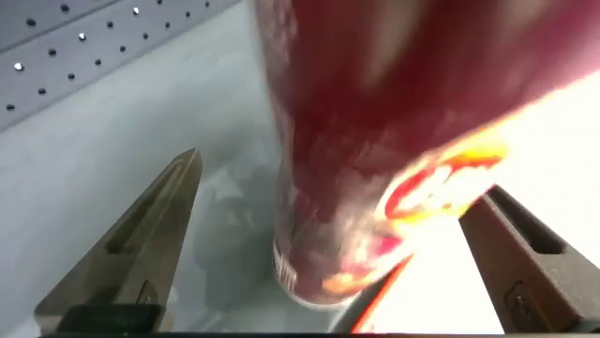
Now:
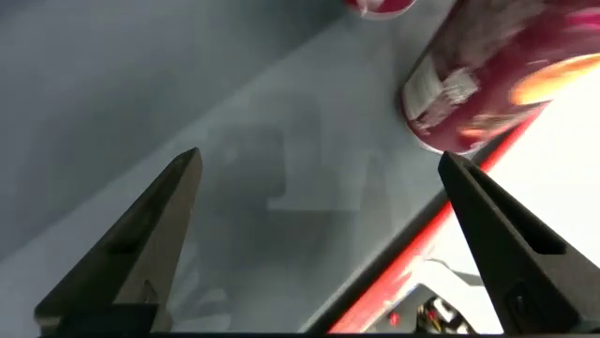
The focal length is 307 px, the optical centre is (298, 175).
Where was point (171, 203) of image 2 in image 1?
on the gripper
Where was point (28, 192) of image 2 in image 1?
out of view
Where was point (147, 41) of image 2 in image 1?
[27, 206]
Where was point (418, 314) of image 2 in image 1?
out of view
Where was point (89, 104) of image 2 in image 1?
out of view
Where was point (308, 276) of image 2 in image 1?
out of view
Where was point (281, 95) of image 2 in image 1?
hidden
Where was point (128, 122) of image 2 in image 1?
out of view
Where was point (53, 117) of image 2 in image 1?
out of view
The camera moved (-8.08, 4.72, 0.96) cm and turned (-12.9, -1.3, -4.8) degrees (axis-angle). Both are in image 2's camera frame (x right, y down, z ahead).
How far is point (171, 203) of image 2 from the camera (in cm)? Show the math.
Match in image 1: it moves with the camera, so can't triangulate
Depth by eye ≈ 9.4 cm
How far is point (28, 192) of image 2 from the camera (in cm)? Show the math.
Match in image 1: out of view, so can't triangulate
Depth by eye ≈ 17.0 cm
